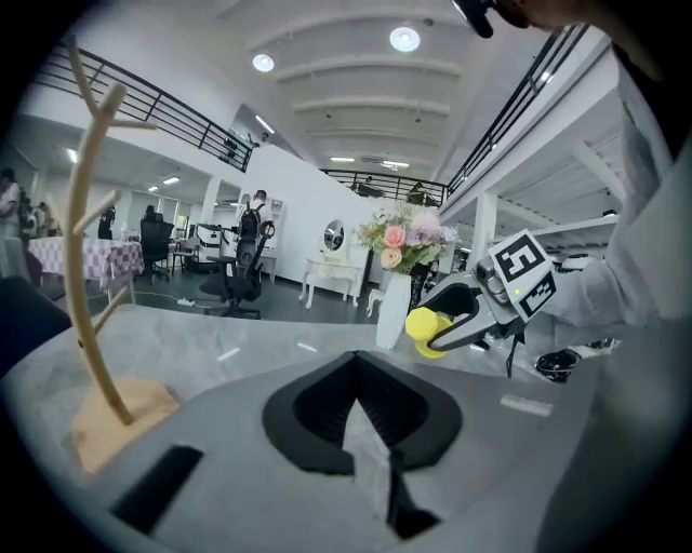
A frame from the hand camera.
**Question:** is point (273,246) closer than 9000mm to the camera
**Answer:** yes

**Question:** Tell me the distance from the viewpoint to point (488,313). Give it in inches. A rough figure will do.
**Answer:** Looks like 7in.

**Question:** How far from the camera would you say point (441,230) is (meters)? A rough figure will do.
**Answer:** I'd say 0.35m.

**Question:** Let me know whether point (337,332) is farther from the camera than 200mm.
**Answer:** yes

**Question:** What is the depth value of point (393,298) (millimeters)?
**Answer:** Around 420mm.

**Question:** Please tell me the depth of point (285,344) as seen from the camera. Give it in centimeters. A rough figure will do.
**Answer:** 36cm.

